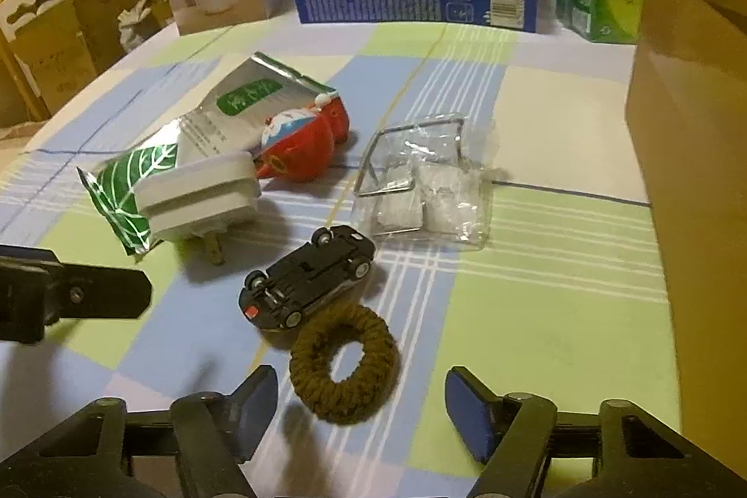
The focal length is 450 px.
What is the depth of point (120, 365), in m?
0.202
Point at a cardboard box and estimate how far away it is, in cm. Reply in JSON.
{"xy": [734, 189], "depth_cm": 12.1}
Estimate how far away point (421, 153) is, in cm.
24.4
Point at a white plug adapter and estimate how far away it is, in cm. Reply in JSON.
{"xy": [197, 204], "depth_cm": 20.8}
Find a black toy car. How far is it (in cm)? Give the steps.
Location: (309, 276)
Opposite edges: (248, 320), (362, 235)
Apparent size = sqrt((362 - 248)^2 + (320 - 235)^2) = 142 px
Actual size: about 6.7 cm
Distance from the camera = focal length * actual size / apparent size = 450 * 6.7 / 142 = 21.2 cm
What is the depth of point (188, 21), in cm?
52.2
